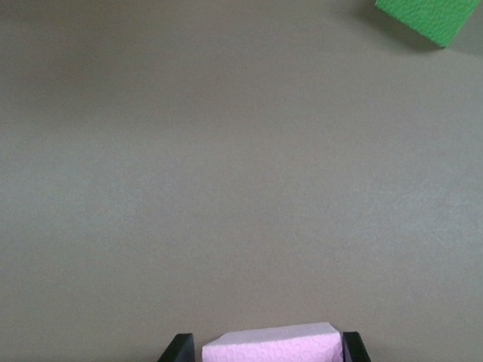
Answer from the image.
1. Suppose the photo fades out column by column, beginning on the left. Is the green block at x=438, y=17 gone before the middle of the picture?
No.
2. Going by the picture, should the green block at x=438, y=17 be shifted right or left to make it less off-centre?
Left.
